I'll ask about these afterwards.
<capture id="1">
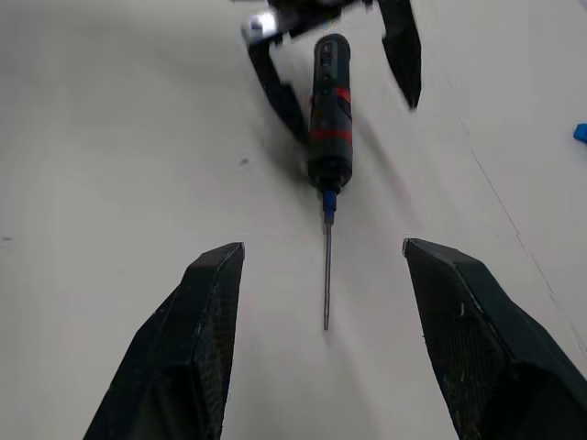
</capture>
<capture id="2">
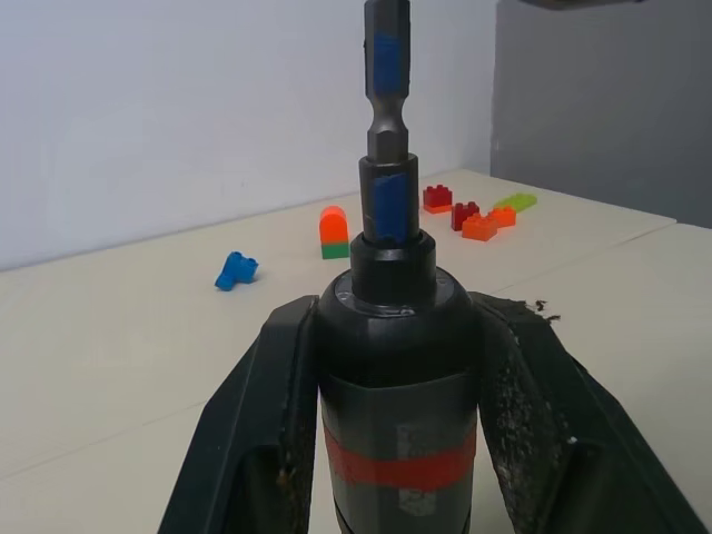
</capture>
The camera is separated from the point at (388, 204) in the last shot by 7.7 cm.
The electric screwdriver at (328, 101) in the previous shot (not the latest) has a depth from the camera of 25.8 cm.
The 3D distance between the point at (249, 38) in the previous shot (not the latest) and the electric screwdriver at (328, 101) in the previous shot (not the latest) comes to 6.9 cm.
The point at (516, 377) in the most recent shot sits 6.8 cm from the camera.
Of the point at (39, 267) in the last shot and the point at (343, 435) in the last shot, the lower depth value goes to the point at (343, 435) in the last shot.
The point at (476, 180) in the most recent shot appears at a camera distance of 75.9 cm.
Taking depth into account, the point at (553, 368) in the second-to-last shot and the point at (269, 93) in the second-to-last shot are 22.7 cm apart.
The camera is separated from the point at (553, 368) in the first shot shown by 5.6 cm.
